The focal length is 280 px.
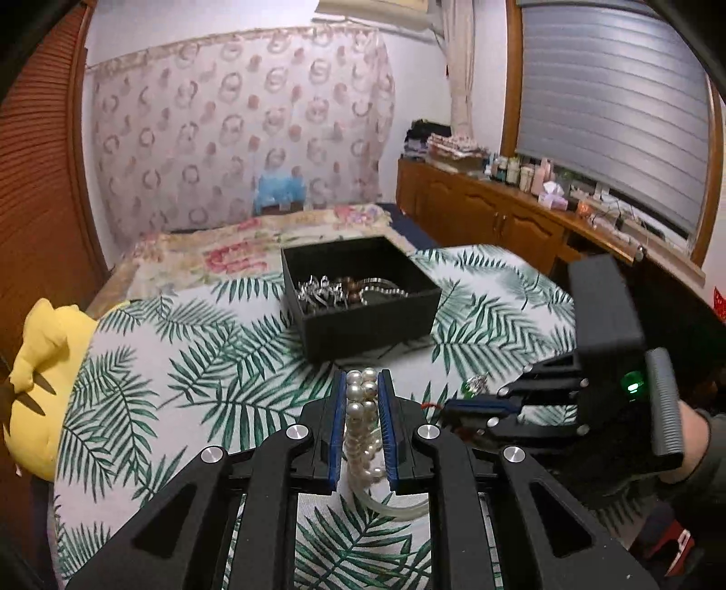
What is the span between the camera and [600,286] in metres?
0.09

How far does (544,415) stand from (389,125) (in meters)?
2.27

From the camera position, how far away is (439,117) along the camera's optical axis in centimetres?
188.8

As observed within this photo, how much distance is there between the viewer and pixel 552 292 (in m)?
0.36

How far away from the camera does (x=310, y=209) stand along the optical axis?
6.683 ft

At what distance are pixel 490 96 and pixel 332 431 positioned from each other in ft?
7.54

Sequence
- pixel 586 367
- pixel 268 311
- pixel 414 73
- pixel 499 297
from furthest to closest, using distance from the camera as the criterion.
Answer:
pixel 414 73
pixel 499 297
pixel 268 311
pixel 586 367

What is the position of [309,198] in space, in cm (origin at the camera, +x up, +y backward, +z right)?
(84.2, -198.9, -40.5)

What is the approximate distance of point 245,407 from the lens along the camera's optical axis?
20.1cm

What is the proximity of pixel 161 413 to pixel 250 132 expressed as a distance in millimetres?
1992

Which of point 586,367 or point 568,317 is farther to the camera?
point 568,317

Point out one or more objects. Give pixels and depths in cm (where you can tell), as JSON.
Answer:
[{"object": "yellow plush toy", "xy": [41, 371]}, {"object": "white pearl necklace", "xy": [360, 424]}, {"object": "wooden sideboard", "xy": [499, 223], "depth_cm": 134.9}]

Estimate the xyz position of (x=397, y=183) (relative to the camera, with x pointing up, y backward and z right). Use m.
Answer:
(1.064, -2.194, 0.296)

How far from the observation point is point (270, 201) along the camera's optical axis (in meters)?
1.80

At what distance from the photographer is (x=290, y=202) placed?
1.82m

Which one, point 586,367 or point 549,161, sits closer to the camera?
point 586,367

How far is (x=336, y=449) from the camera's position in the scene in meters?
0.08

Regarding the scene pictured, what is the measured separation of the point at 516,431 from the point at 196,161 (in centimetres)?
213.2
